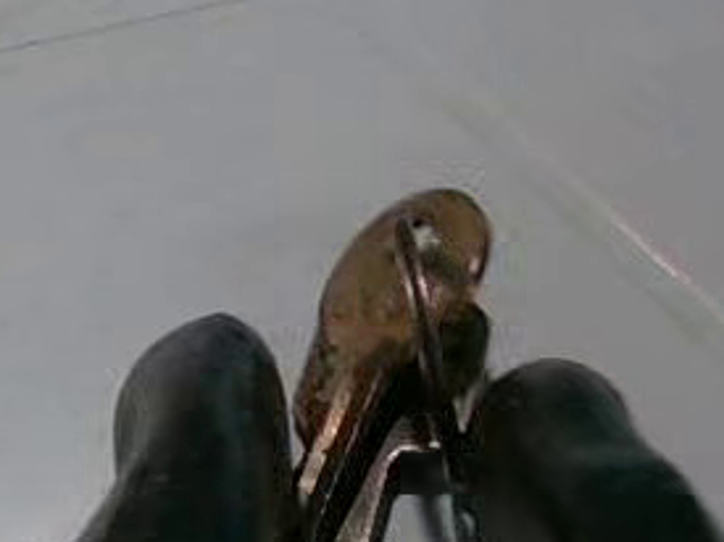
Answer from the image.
proximity winner the spot at pixel (227,338) vs the spot at pixel (343,74): The spot at pixel (227,338)
the spot at pixel (562,109) camera range: 148 millimeters
farther one between the spot at pixel (496,177) and the spot at pixel (430,482): The spot at pixel (496,177)
depth reading for the spot at pixel (706,393): 117 millimeters
the spot at pixel (512,27) z-depth: 159 millimeters
measured distance the spot at pixel (512,27) to the spot at pixel (430,482): 74 millimeters
